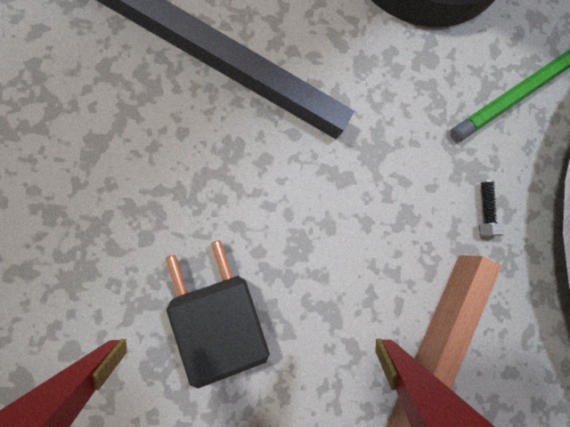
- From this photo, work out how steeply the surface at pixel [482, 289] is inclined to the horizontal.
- 0°.
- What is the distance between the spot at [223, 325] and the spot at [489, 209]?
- 0.13 m.
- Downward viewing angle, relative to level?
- 81°.
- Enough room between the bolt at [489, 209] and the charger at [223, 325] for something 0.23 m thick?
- No.
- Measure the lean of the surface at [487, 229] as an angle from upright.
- 31°.
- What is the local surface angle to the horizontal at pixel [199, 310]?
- 0°.
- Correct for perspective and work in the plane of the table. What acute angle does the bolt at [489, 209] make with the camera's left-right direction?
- 88°.
